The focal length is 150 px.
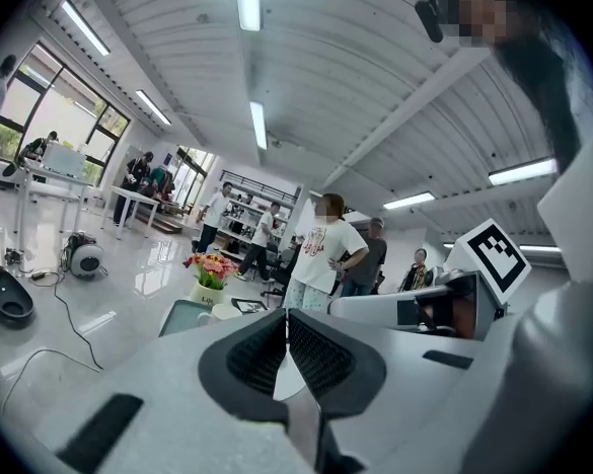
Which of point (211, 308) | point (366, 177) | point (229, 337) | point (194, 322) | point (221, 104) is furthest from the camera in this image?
point (366, 177)

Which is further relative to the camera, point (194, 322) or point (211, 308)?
point (211, 308)

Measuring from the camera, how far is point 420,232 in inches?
155.60

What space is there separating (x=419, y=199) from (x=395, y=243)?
9.051 feet

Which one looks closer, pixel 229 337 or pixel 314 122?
pixel 229 337

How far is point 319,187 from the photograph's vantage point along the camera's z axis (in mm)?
4235

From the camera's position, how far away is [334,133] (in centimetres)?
221.1

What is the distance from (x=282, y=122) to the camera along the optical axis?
2309mm

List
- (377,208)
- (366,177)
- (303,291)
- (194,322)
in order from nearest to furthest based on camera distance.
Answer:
(194,322), (303,291), (366,177), (377,208)

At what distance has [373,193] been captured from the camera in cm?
364.9

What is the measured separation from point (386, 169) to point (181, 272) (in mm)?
3895

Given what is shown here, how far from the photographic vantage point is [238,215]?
3629 millimetres

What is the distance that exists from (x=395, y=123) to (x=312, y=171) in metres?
2.53

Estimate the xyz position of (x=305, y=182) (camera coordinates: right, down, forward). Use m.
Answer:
(0.266, -1.521, 4.155)

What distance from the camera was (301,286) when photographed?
1406mm

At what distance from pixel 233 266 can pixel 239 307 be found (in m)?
0.17

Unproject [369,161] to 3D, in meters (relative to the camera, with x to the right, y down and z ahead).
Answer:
(1.373, -1.397, 2.558)

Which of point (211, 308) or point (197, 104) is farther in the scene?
point (197, 104)

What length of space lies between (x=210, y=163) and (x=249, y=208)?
2.86 metres

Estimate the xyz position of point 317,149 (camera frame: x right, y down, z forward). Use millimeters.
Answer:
(443, -1753, 2814)

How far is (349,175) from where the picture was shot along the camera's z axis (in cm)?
329.3

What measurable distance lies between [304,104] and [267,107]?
675mm

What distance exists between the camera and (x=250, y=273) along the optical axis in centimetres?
315.7
